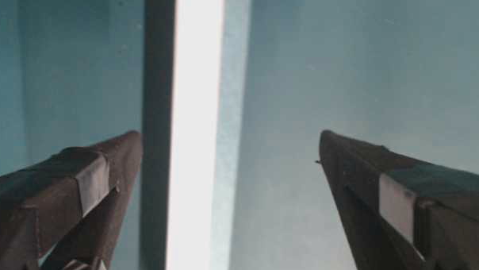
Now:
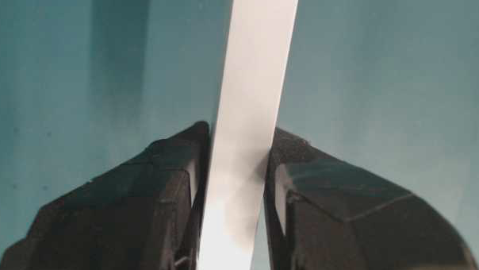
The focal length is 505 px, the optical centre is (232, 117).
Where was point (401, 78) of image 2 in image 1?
[417, 146]
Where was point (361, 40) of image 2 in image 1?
[354, 99]
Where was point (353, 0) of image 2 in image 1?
[337, 47]
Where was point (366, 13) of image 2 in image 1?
[358, 63]
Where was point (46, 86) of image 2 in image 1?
out of view
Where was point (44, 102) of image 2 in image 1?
out of view
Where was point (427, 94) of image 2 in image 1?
[456, 166]
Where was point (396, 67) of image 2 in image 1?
[409, 133]
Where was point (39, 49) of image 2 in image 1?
out of view
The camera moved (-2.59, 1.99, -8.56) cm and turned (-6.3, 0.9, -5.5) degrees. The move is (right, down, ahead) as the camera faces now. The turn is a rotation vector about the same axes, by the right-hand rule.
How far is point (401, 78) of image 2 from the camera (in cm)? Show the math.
Same point in image 1: (417, 146)
Lens distortion: small
With the camera's turn undone = (417, 146) rotated by (6.3, -0.9, 5.5) degrees = (407, 108)
Shift in y = 108 - 78 = 30 px
Pixels from centre = 108 - 117 = -9 px
Depth = (focal length * move down - pixels from centre * move ahead) / shift = (505 * 1.99 - (-9) * (-8.56)) / 30 = (1004.95 - 77.04) / 30 = 927.91 / 30 = 30.9 cm
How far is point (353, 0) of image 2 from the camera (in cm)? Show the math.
Same point in image 1: (337, 47)
Lens distortion: small
With the camera's turn undone = (337, 47) rotated by (6.3, -0.9, 5.5) degrees = (340, 0)
Shift in x = 340 - 353 = -13 px
Pixels from centre = 340 - 232 = 108 px
Depth = (focal length * move right - pixels from centre * move ahead) / shift = (505 * (-2.59) - 108 * (-8.56)) / (-13) = (-1307.95 - (-924.48)) / (-13) = -383.47 / (-13) = 29.5 cm
